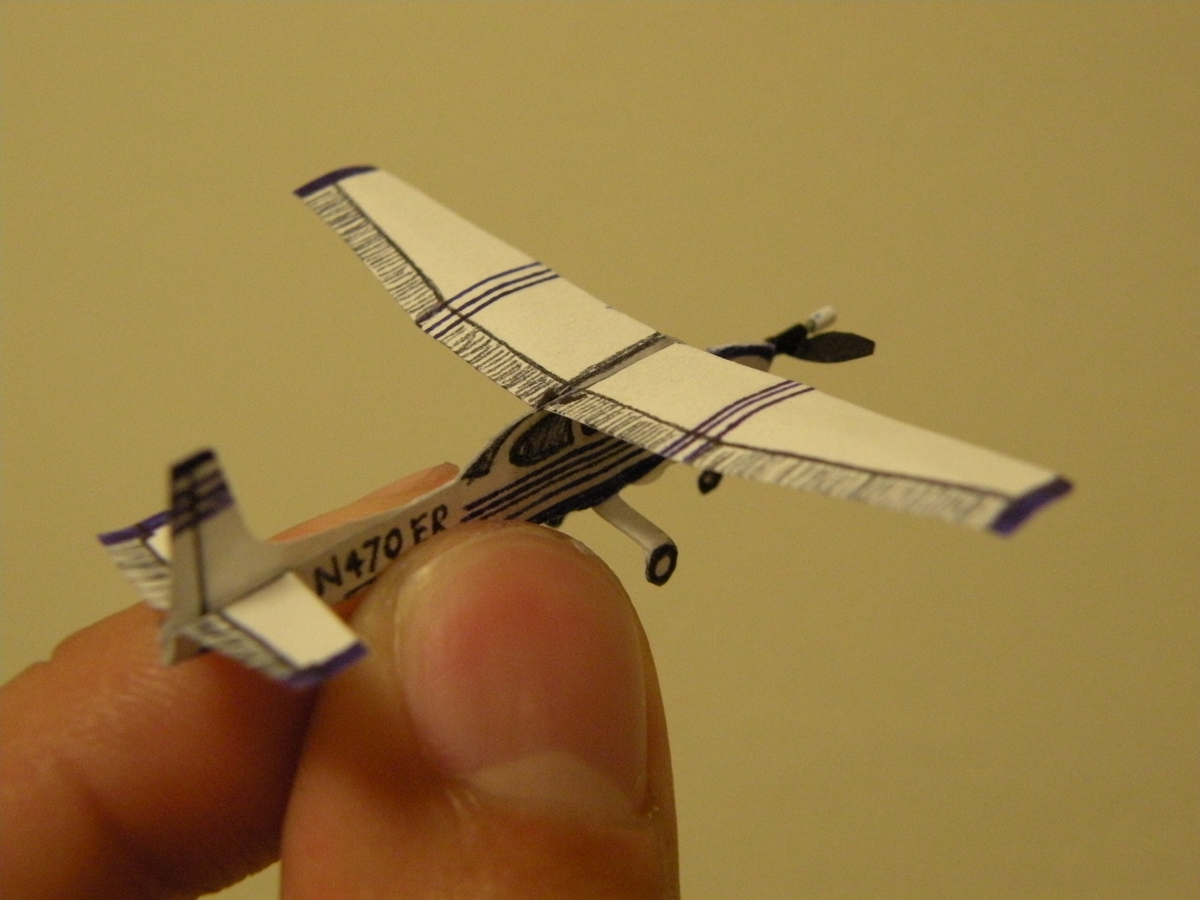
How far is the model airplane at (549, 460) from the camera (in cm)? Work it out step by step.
Endpoints: (297, 191), (1031, 516)
Real size ≈ 5.6 cm
Size in pixels = √((1031 - 297)² + (516 - 191)²) = 803 px
Focal length ≈ 1450 px
Distance from the camera = focal length × real size / size in pixels = 1450 × 5.6 / 803 = 10.1 cm
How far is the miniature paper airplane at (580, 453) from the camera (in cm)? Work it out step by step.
Endpoints: (304, 185), (1050, 503)
Real size ≈ 5.6 cm
Size in pixels = √((1050 - 304)² + (503 - 185)²) = 811 px
Distance from the camera = focal length × real size / size in pixels = 1450 × 5.6 / 811 = 10.0 cm
